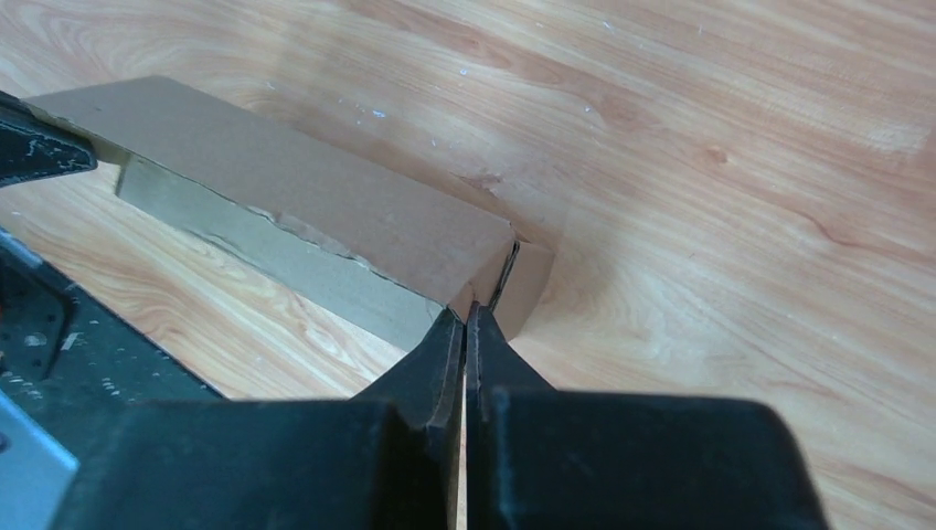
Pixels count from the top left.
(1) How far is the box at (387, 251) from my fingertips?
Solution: 1.1in
